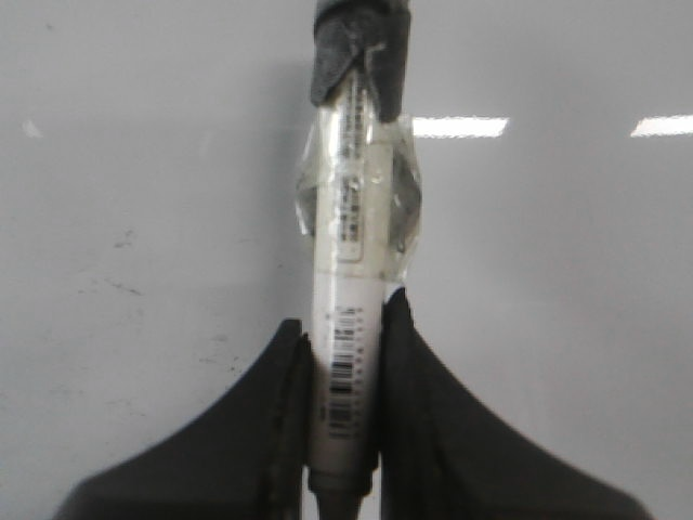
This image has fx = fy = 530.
- the spot at (519, 384) distance from lens: 7 inches
- the spot at (489, 403) → the spot at (286, 69) length: 5 inches
- shallower of the spot at (478, 332) and the spot at (273, 368): The spot at (273, 368)
- range to the spot at (286, 69): 6 inches
- distance from the spot at (519, 384) to the spot at (273, 368): 4 inches
- distance between the spot at (607, 427) and the spot at (481, 273): 3 inches
- the spot at (489, 403) camera range: 7 inches
